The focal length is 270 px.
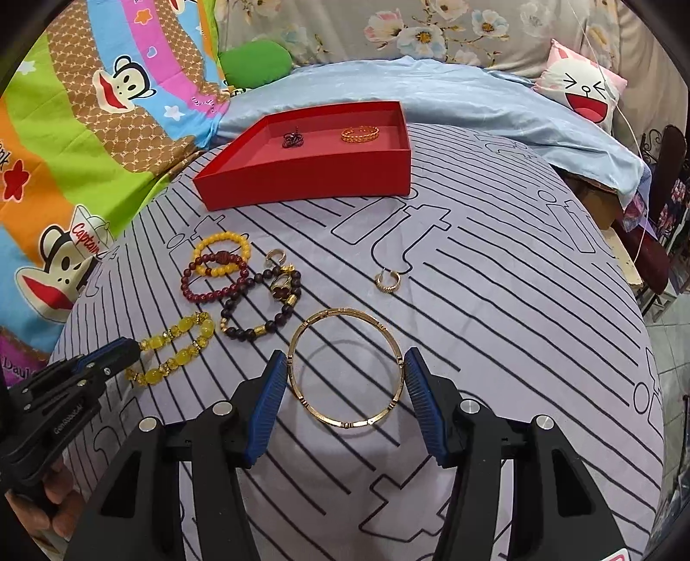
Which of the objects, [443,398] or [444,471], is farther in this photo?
[444,471]

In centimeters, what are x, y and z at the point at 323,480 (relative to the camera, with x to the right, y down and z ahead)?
(-1.2, 10.0, 11.4)

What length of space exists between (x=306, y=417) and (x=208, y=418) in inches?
3.16

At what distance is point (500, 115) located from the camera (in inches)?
15.79

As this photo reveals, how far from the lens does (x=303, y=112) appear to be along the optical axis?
385mm

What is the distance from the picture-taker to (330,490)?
11.1 centimetres

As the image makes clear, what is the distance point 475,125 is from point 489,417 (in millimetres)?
571

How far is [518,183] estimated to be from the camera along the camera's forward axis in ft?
0.832

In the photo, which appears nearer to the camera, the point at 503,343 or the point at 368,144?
the point at 503,343

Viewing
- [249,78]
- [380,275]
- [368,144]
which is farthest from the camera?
[249,78]

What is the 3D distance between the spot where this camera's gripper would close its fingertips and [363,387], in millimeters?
27

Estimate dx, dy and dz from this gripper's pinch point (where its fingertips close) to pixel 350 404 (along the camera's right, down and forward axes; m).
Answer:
(0.001, 0.027, 0.012)

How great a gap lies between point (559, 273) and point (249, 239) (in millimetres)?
282

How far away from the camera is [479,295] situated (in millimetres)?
171

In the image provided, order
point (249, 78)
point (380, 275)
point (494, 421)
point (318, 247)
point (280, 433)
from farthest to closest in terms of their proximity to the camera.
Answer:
point (249, 78)
point (318, 247)
point (380, 275)
point (280, 433)
point (494, 421)

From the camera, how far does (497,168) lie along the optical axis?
0.280 metres

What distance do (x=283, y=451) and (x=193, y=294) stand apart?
15.0 centimetres

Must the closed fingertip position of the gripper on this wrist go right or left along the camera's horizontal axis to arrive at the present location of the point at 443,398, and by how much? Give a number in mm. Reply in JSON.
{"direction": "right", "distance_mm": 33}

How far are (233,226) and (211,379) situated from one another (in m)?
0.165

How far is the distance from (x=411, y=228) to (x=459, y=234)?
0.042 meters

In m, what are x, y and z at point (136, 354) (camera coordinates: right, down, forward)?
(-0.160, 0.049, 0.153)

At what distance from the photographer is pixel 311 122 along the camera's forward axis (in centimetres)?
39.9

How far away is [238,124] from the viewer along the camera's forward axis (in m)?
0.508

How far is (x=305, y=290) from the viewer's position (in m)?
0.195

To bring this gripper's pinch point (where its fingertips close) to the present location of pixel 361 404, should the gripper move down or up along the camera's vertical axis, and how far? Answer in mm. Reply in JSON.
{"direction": "down", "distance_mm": 27}

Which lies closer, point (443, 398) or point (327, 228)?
point (443, 398)

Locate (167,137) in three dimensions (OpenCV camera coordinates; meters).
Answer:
(-0.419, -0.359, 0.445)
